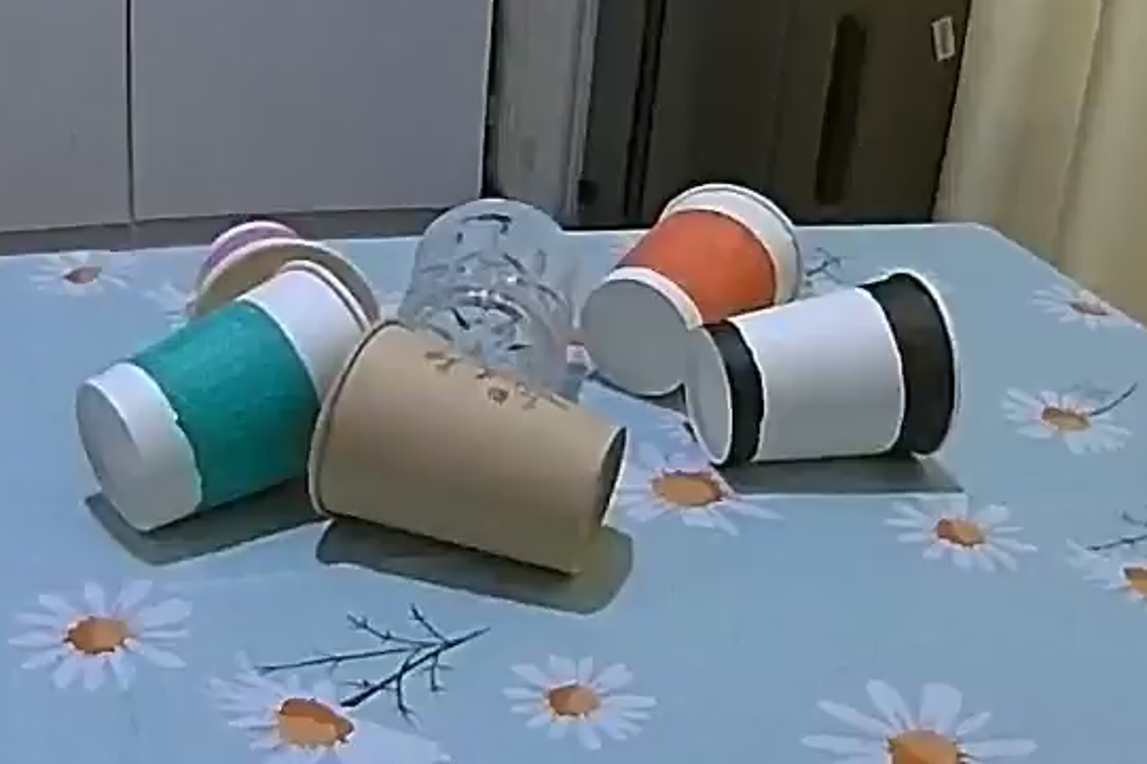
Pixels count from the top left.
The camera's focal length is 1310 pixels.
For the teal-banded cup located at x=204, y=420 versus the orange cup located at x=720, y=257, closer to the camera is the teal-banded cup.
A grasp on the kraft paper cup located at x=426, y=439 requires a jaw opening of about 56 mm.
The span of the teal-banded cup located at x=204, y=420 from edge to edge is 62 mm.
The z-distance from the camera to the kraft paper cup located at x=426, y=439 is 406 mm.
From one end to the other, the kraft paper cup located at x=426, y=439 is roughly 93 mm.
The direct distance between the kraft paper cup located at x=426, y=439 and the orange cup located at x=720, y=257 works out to 199 mm.
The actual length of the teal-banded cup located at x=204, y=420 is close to 107 mm.
